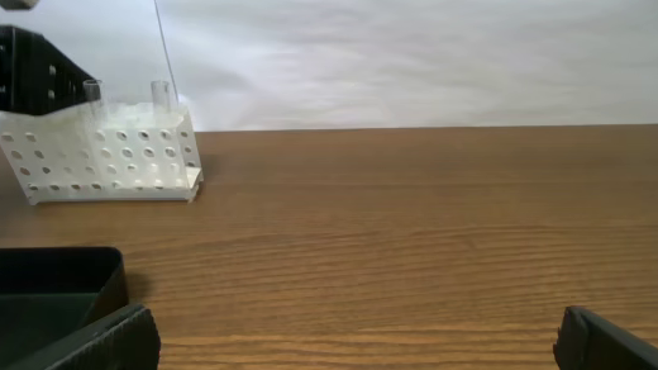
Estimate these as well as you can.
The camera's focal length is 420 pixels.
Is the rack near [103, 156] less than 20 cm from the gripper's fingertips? no
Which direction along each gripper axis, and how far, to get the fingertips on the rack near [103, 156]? left 27.2 cm, down 8.7 cm, forward 32.6 cm
